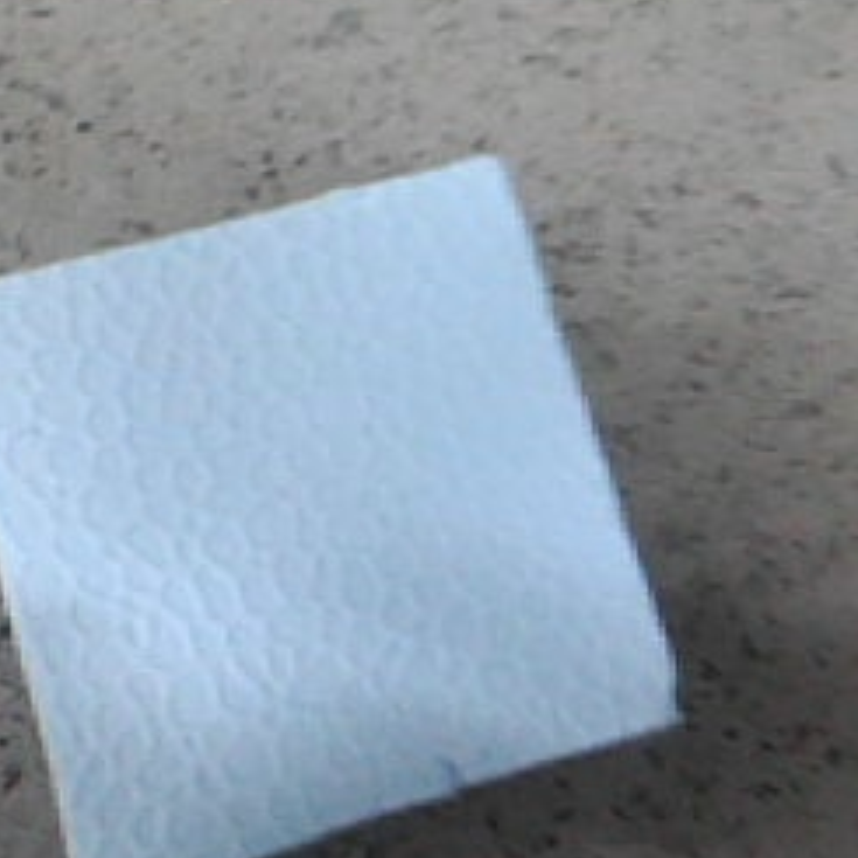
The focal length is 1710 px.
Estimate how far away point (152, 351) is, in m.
0.17
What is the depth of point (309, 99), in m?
0.24
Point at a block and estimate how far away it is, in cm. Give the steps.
Pixel: (320, 565)
Edge pixels: (10, 607), (598, 447)
Span in pixels = √((598 − 10)² + (607 − 447)²) = 609 px
Physical span ≈ 5.7 cm
Depth = focal length × physical span / span in pixels = 1710 × 5.7 / 609 = 16.0 cm
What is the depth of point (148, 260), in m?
0.17
